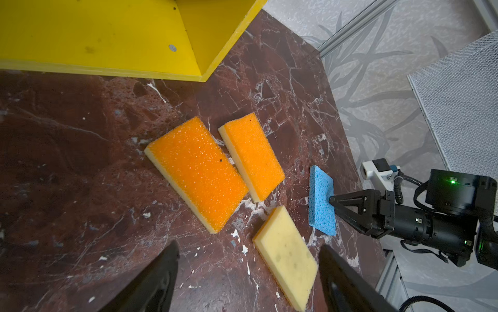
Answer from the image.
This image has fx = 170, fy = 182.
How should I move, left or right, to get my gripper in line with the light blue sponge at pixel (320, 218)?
Right
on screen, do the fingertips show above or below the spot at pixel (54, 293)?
Above
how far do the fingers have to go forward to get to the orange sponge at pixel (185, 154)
11.2 cm
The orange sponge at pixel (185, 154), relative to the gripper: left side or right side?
Left
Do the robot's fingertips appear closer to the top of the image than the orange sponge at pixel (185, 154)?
No
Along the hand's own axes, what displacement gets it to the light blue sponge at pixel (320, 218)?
Right: 14.6 cm, down: 16.9 cm, forward: 19.1 cm
